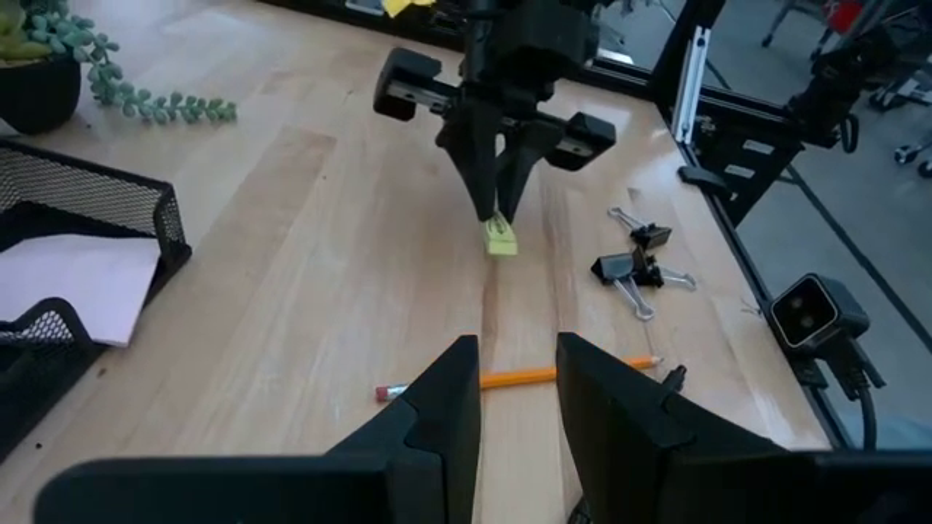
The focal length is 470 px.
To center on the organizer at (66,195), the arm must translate left.
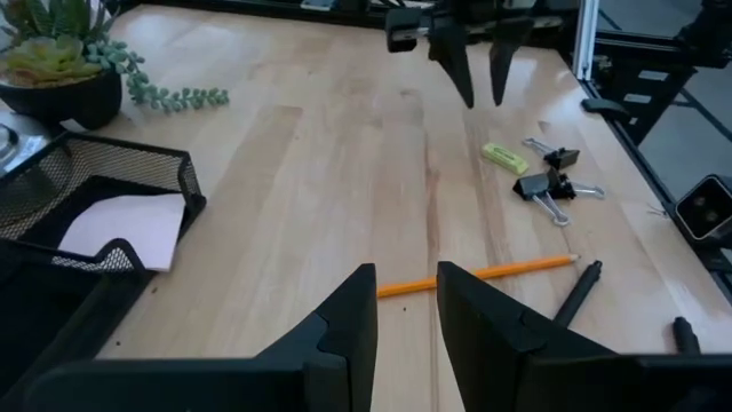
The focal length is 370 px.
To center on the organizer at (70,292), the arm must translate left.
